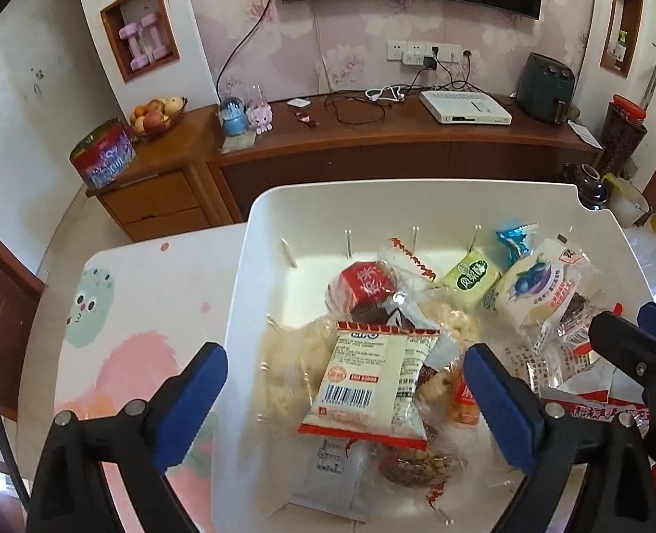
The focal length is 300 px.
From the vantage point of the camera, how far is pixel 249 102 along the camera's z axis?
3.343 ft

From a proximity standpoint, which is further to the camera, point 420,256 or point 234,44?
point 234,44

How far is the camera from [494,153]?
969 millimetres

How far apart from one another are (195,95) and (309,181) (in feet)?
2.050

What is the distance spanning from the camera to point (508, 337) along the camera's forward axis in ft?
0.614

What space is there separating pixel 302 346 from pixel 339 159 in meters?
0.924

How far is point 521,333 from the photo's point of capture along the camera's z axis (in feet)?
0.577

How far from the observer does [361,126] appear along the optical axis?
96.5cm

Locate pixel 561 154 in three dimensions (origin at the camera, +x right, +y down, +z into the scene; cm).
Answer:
(100.7, -49.1, 92.0)

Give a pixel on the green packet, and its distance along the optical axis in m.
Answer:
(471, 277), 0.236 m

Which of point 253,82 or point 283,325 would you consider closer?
point 283,325

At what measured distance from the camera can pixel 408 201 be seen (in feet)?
0.744

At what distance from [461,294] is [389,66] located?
3.964 feet

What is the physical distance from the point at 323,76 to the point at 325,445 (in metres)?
1.303

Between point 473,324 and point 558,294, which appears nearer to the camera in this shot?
point 558,294

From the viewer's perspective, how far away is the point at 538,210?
22.0 centimetres

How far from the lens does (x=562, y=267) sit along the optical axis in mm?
164

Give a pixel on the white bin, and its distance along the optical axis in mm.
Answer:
[267, 207], 222 mm

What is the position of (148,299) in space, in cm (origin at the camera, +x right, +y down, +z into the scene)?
(-20.1, 3.7, 28.6)

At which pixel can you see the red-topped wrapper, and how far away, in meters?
(368, 286), 0.209 meters
